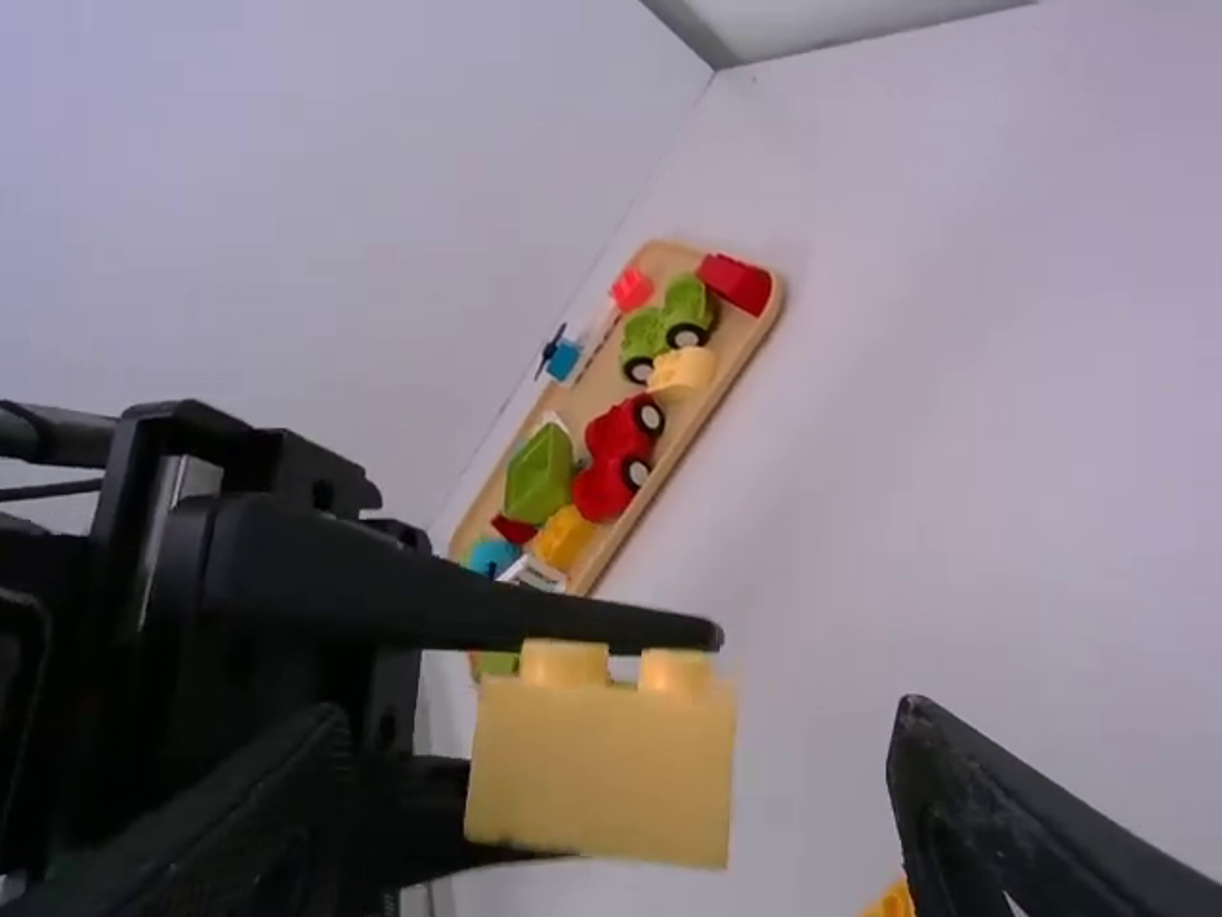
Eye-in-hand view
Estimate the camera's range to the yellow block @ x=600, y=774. 9.1 centimeters
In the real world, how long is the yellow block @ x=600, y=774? 3.2 centimeters
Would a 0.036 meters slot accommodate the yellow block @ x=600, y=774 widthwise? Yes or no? yes
